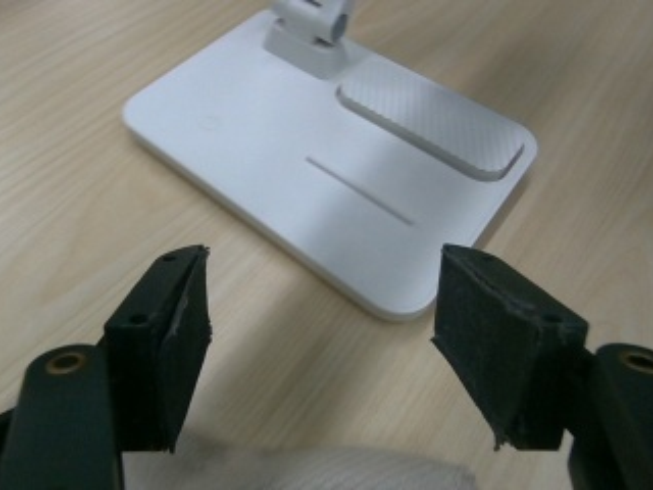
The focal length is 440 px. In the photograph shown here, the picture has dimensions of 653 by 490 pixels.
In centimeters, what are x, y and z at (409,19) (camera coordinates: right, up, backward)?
(5.4, 14.8, -29.5)

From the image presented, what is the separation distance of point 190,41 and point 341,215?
6.26 inches

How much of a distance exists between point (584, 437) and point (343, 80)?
0.194 m

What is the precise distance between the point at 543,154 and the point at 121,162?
8.30 inches

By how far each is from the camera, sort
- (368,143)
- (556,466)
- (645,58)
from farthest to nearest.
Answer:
(645,58) → (368,143) → (556,466)

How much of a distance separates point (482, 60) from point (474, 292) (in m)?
0.235

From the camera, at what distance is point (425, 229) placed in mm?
185

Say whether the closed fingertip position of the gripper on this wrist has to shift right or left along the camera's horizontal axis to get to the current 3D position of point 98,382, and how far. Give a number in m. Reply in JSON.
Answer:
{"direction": "left", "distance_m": 0.031}

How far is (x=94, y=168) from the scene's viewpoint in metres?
0.199

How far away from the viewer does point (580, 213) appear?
0.217 m

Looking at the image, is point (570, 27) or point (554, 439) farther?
point (570, 27)

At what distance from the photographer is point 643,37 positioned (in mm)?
309

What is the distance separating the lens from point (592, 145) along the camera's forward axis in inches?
9.58

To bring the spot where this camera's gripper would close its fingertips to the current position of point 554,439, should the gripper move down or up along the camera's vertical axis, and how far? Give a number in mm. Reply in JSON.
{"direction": "down", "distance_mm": 24}

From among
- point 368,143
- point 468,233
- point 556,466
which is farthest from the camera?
point 368,143

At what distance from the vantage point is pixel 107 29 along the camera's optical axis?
25.9 cm

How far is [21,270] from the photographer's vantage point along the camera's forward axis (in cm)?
16.7

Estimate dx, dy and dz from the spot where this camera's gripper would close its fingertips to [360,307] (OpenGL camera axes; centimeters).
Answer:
(1.4, -1.7, -6.2)

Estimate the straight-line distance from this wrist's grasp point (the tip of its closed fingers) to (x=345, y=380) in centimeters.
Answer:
6.2

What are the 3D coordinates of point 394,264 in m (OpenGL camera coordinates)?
(0.026, -0.008, -0.175)

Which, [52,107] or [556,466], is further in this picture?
[52,107]

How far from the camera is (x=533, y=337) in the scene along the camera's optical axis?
71mm

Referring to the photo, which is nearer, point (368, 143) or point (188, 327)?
point (188, 327)

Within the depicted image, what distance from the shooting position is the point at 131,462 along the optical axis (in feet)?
0.447

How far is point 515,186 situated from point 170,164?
0.156m

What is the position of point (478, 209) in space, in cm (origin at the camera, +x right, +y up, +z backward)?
(6.4, 1.5, -19.3)

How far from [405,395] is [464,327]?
0.079 m
